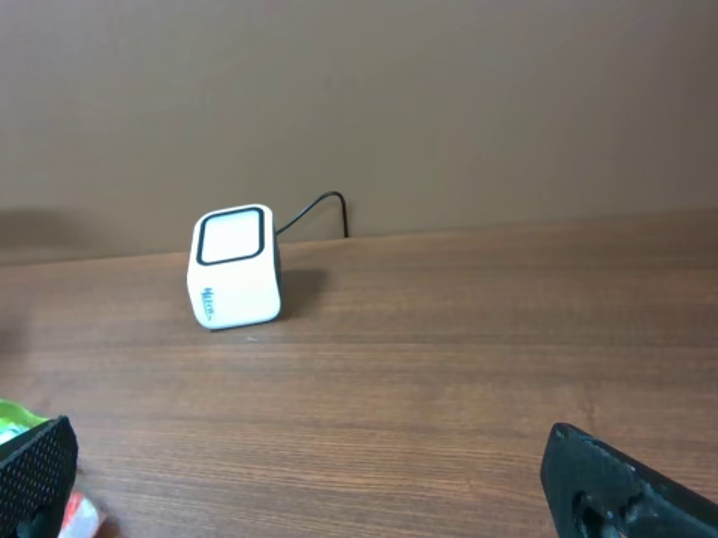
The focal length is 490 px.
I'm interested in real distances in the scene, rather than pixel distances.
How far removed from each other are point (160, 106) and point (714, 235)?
629 mm

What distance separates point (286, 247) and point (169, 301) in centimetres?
16.9

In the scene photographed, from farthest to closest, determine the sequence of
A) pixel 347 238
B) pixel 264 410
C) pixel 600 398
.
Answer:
pixel 347 238 → pixel 264 410 → pixel 600 398

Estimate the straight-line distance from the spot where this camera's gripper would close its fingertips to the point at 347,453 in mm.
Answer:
248

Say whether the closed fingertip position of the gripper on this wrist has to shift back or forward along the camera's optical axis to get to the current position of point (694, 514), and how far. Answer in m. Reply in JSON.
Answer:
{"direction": "back", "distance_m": 0.030}

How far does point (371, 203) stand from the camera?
61.3 centimetres

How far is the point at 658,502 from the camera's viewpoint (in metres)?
0.069

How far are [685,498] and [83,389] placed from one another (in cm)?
47.1

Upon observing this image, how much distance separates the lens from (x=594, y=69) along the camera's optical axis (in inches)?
20.10

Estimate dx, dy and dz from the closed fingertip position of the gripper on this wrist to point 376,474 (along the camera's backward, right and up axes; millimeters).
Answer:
(-214, 20, -95)

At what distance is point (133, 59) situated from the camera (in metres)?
0.561

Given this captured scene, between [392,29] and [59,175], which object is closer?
[392,29]

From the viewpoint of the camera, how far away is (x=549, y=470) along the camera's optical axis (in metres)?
0.097

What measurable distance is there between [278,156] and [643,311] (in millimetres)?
416

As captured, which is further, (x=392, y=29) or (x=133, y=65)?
(x=133, y=65)

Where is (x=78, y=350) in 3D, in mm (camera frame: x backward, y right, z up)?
(-484, -296, -86)

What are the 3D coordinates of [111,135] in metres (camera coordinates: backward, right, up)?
(-0.613, -0.330, 0.179)

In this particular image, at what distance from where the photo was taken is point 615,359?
37.6cm

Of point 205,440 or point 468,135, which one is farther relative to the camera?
point 468,135

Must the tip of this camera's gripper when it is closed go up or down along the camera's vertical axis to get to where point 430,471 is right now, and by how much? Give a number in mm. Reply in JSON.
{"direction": "down", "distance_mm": 91}

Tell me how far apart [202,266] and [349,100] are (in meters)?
0.252

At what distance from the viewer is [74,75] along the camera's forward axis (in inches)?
22.81

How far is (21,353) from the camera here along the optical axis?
493mm

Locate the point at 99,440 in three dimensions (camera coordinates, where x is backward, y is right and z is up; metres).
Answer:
(-0.362, -0.204, -0.135)

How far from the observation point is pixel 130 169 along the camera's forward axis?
2.083 feet

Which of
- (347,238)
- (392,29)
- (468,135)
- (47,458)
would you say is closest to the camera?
(47,458)

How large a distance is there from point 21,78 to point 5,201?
20.3 cm
